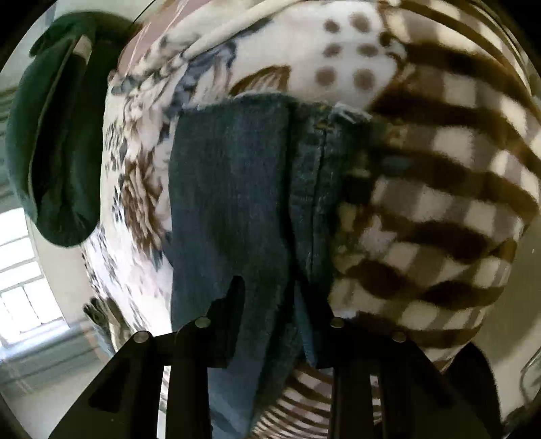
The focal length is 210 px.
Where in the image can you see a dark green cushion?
(51,135)

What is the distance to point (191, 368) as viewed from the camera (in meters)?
0.045

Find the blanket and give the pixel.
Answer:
(440, 169)

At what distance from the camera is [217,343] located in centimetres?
6.3

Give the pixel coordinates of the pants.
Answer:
(230, 189)

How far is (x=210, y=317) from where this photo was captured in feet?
0.238
